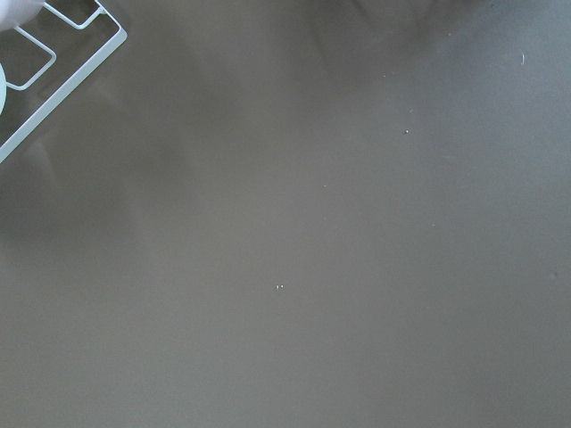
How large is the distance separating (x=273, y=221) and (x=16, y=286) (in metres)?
0.225

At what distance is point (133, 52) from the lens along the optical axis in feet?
1.164

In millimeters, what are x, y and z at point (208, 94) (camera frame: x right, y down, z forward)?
(-66, -104, 354)

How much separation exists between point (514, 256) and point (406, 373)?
0.442 feet

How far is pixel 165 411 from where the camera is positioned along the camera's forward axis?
1.149ft

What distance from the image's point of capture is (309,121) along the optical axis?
354mm

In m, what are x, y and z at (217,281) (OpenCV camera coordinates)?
(-0.058, 0.055, 0.352)

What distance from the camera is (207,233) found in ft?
1.156

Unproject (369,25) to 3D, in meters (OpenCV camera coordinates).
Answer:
(0.072, -0.163, 0.355)

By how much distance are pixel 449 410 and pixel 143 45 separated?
0.405m

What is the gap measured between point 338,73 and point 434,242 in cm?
16.5

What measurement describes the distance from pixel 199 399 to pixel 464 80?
352 millimetres

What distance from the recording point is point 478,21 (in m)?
0.355

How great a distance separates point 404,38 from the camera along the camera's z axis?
0.354m

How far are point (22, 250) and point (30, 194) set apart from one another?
48 mm

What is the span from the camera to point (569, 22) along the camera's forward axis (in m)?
0.355

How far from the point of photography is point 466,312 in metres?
0.351

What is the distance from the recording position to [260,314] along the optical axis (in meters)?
0.351
